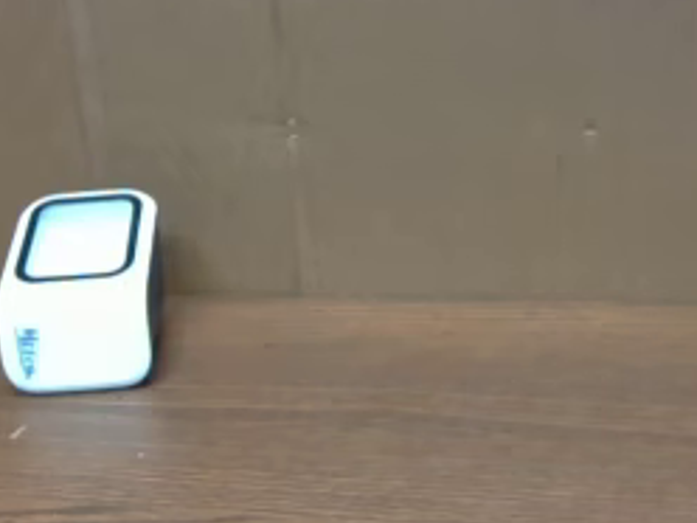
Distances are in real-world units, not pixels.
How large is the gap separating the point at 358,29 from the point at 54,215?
0.224m

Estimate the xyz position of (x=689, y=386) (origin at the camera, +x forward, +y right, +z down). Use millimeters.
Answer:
(507, 189, 70)

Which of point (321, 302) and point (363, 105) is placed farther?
point (321, 302)

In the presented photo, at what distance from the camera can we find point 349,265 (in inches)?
25.14

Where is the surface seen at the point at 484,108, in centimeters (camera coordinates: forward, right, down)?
(58.1, 8.4, -9.4)

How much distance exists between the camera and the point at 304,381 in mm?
536

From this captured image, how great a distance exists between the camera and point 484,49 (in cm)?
56.9

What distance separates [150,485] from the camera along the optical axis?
0.444 meters

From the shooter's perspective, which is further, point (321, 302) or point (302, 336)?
point (321, 302)

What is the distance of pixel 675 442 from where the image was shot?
45.3cm

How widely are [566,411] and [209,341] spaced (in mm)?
235

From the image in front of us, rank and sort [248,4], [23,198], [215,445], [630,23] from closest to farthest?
1. [215,445]
2. [630,23]
3. [248,4]
4. [23,198]

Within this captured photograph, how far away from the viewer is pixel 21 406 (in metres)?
0.528

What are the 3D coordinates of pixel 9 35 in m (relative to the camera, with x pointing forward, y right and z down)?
(0.627, -0.231, -0.153)

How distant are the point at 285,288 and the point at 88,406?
0.181 m

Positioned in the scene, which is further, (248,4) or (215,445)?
(248,4)

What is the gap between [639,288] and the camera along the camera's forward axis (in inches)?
23.73

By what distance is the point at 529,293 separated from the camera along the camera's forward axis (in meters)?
0.620

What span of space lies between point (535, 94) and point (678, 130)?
8.8 cm

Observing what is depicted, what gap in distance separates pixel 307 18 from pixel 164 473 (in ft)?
0.973

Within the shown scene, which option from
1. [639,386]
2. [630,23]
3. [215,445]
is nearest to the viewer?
[215,445]

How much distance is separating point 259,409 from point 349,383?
0.057m

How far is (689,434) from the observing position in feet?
1.512
